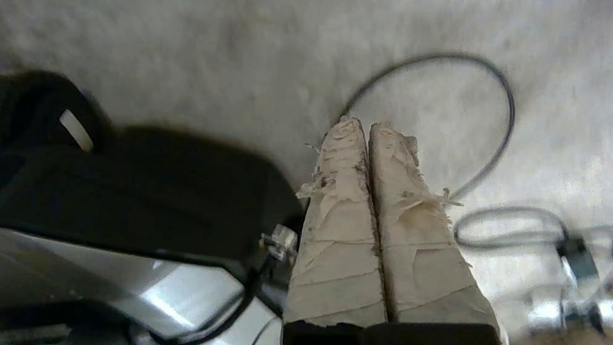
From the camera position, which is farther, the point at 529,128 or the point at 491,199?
the point at 491,199

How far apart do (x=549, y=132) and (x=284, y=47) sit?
0.356 m

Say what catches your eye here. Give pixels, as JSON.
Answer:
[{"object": "looped grey cable", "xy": [512, 112]}]

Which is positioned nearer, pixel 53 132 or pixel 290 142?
pixel 53 132

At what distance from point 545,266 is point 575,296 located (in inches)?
6.68

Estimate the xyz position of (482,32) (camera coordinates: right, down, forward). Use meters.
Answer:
(0.187, -0.148, 0.401)

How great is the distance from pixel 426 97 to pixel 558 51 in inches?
5.95

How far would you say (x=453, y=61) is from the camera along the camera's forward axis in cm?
42.4

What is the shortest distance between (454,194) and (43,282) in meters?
0.492

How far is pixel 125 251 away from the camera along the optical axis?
29.0cm

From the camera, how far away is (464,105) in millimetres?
463

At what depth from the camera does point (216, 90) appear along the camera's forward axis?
0.456 metres

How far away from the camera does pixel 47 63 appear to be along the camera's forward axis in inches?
17.29

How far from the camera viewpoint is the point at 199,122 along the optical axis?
0.486m

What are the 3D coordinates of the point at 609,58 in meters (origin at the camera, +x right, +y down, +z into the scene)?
(0.342, -0.129, 0.416)

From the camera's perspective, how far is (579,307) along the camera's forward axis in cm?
81.4

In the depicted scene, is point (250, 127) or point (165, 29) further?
point (250, 127)

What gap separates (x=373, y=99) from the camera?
1.507 ft
